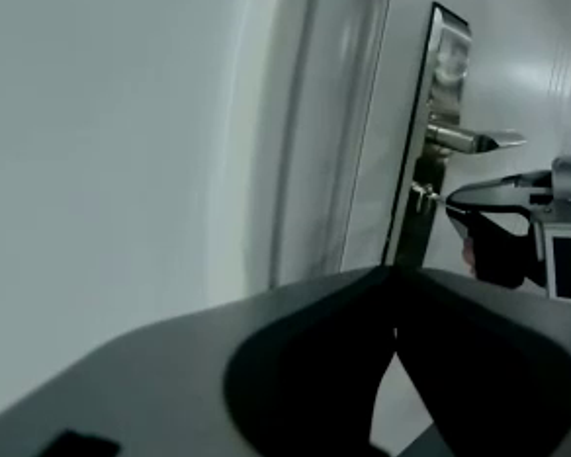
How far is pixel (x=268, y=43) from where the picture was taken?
It's 14.1 cm away.
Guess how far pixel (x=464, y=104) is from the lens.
Around 28.2 cm.
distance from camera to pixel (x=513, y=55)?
That's 29.7 cm.
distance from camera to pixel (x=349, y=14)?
That's 15.6 cm.
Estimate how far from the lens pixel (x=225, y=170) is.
Somewhere near 18.2 cm.
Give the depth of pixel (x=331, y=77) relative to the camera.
Pixel (x=331, y=77) sits about 17.6 cm away.
